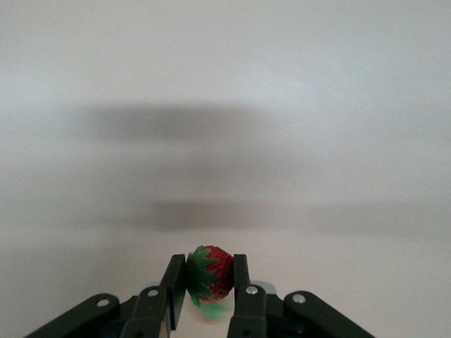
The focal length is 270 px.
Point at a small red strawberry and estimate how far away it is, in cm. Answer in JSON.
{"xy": [208, 264], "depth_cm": 14.7}
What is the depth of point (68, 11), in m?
0.224
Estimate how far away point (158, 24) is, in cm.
22.3
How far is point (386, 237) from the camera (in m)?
0.261
